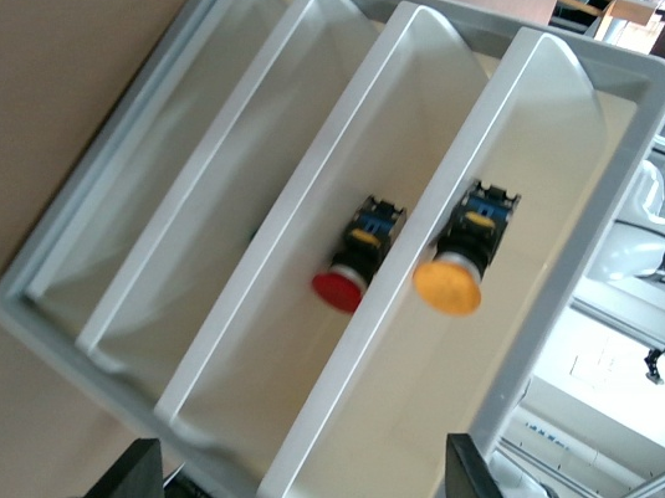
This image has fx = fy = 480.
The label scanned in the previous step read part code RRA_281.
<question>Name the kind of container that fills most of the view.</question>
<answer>A grey and white divided tray</answer>
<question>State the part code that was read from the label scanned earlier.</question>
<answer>The part code was RRA_281.</answer>
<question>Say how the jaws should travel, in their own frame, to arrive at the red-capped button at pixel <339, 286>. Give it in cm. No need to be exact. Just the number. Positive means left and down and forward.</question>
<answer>(-1, -4, +15)</answer>
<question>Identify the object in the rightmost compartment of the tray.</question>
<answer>A yellow-orange push button</answer>
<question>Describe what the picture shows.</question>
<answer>A tilted view of a grey tray with white dividers, holding a red push button and a yellow-orange push button in separate compartments, with dark gripper fingers at the bottom edge.</answer>
